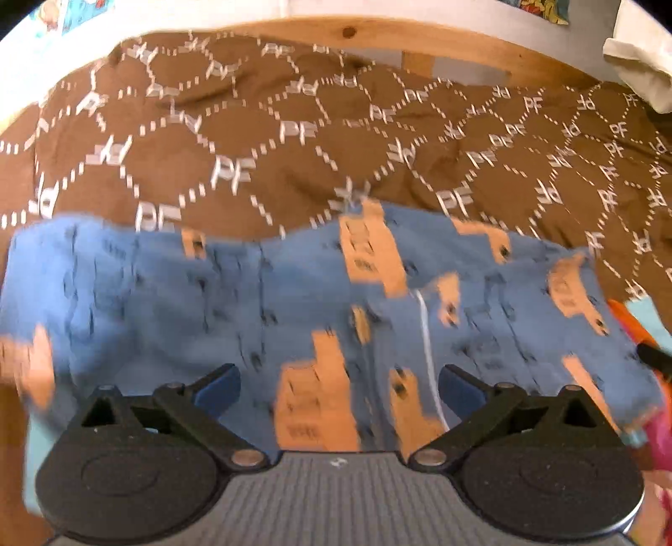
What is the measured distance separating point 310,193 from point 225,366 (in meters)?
0.160

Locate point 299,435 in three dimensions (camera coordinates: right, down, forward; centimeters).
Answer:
(-2.1, 7.5, 14.8)

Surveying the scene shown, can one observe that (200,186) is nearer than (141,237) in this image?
No

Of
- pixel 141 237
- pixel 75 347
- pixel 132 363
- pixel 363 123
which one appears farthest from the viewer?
pixel 363 123

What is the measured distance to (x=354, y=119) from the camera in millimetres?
307

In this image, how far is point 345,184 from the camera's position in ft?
0.795

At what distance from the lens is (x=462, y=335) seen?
0.184 m

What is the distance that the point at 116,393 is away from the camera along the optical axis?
76 mm

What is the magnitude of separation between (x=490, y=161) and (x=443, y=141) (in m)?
0.076

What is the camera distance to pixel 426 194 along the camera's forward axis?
0.261 meters

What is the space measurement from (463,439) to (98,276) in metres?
0.170

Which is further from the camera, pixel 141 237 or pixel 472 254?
pixel 472 254

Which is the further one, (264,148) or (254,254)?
(264,148)

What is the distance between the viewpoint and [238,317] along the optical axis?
17.6cm

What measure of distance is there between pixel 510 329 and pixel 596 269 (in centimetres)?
14.4

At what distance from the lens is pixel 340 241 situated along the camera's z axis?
0.211 meters

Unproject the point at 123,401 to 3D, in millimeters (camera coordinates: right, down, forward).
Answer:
(-65, 33, 73)

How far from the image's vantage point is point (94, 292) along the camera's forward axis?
4.77 inches

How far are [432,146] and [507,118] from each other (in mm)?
180

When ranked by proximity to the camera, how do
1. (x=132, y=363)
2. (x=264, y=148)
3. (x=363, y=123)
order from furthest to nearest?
1. (x=363, y=123)
2. (x=264, y=148)
3. (x=132, y=363)

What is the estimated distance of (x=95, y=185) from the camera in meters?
0.157

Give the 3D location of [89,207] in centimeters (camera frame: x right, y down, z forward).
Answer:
(-16.8, -5.6, 15.3)

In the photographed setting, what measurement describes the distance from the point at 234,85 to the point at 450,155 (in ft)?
0.770
